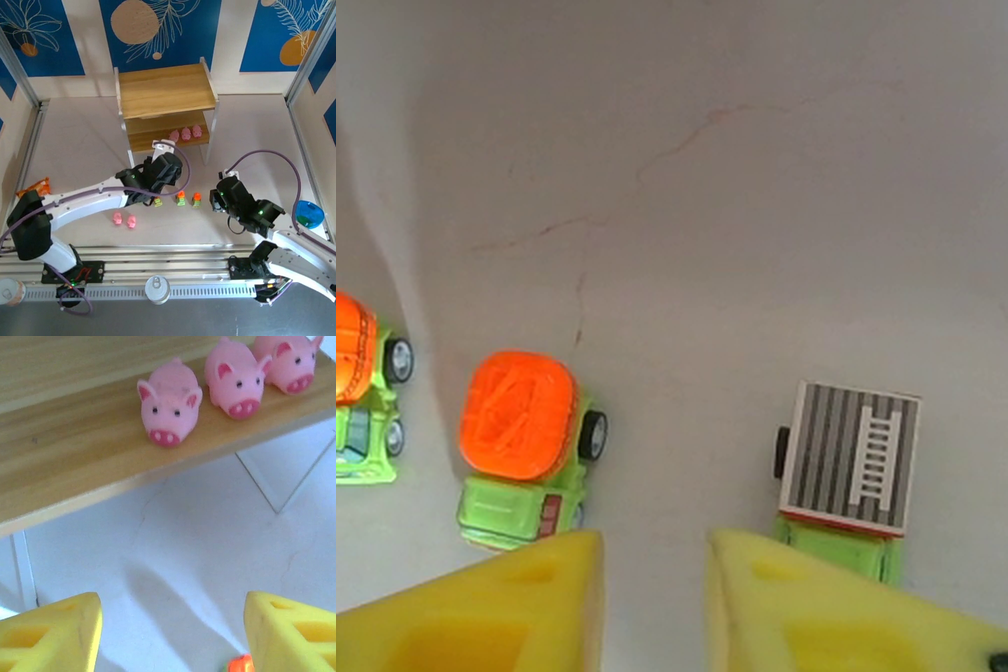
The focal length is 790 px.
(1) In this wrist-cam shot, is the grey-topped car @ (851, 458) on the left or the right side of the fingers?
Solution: Right.
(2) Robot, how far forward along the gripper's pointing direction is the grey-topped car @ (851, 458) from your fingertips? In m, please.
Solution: Around 0.061 metres.
